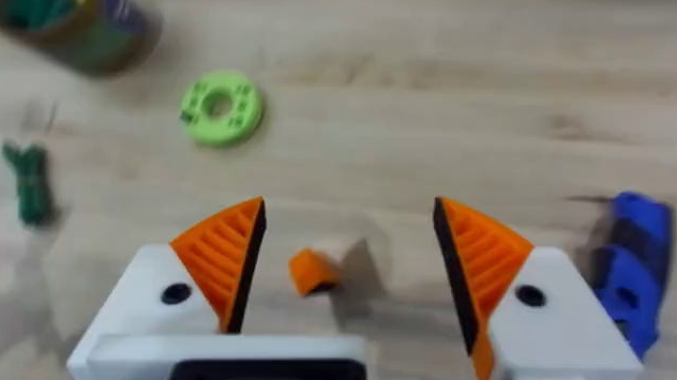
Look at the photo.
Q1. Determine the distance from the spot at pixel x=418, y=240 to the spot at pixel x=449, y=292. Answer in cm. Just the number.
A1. 5.5

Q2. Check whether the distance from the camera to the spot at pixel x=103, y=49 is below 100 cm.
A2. Yes.

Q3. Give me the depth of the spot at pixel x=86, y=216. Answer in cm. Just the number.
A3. 43.9

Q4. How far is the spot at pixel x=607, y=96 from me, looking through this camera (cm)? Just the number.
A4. 38.2

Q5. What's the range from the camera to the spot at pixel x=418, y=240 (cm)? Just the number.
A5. 37.6

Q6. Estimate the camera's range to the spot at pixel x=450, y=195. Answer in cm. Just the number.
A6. 38.1

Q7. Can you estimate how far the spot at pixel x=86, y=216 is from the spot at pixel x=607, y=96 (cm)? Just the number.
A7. 56.3

